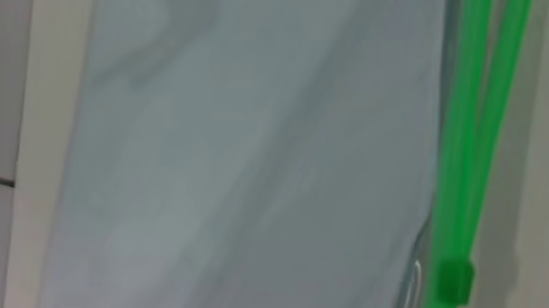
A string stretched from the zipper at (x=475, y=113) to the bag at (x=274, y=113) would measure 0.087 m.
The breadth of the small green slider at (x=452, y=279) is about 0.011 m.
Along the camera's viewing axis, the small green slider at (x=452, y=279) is 0.257 m out.
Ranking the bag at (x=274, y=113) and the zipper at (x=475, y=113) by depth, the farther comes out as the bag.
